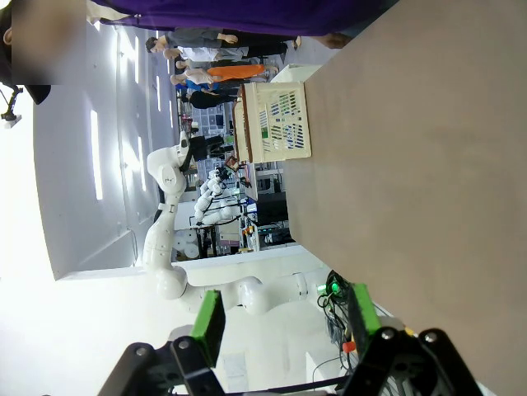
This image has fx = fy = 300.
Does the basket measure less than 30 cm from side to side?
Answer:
Yes
